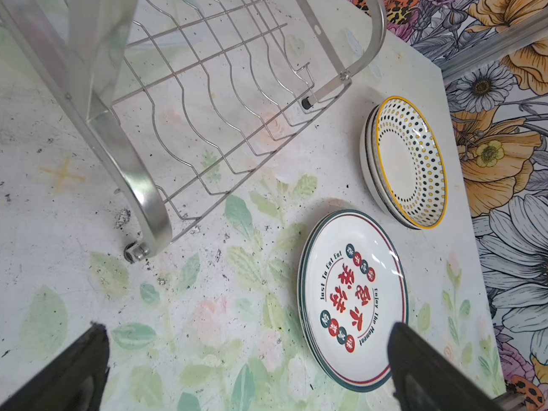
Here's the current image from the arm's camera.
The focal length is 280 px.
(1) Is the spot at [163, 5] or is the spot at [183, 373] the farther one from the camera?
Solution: the spot at [163, 5]
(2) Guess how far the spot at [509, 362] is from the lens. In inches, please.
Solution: 27.1 in
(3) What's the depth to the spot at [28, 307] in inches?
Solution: 7.9 in
